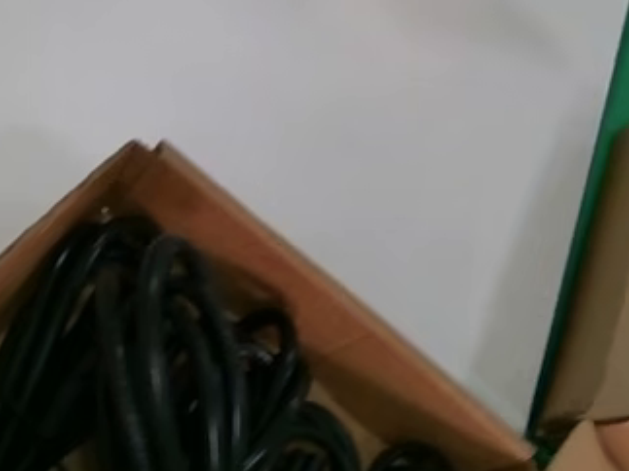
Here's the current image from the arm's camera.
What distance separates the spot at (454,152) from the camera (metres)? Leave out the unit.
0.423
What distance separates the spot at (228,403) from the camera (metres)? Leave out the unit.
0.213
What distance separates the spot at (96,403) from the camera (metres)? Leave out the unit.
0.230
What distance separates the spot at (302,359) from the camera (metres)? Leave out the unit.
0.300
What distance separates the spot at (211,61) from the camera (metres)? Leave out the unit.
0.356
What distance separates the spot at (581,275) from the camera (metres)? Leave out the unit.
0.434
